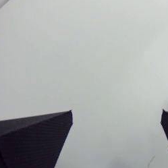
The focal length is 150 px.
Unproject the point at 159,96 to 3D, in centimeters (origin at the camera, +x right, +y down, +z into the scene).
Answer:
(8.9, 1.6, 16.6)

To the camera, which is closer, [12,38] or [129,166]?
[129,166]

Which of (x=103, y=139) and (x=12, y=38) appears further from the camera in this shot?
(x=12, y=38)

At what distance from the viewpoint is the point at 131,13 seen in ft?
0.75

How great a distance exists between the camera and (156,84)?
0.17m

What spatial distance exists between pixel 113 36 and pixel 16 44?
0.20 m

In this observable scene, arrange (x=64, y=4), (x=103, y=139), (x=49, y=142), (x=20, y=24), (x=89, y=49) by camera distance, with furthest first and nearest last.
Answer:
(x=20, y=24), (x=64, y=4), (x=89, y=49), (x=103, y=139), (x=49, y=142)

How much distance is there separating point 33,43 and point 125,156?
0.24 metres

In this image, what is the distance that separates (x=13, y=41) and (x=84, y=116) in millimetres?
226

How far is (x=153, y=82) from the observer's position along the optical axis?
175 millimetres

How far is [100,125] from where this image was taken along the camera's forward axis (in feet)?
0.58

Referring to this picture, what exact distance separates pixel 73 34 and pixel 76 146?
17.2 cm

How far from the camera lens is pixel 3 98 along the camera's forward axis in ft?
0.79

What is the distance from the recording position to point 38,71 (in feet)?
0.78

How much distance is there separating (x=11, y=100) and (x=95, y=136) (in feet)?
0.49

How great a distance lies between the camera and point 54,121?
9.2 centimetres

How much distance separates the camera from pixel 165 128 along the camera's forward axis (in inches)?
3.74

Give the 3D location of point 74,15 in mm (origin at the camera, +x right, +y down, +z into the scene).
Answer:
(-22, -127, 267)

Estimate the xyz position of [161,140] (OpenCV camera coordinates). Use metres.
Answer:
(0.083, 0.065, 0.147)

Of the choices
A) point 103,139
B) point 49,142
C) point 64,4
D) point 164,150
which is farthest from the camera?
point 64,4

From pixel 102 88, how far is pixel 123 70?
0.04m

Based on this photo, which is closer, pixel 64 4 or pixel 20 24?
pixel 64 4

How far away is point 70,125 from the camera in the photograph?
0.12 metres
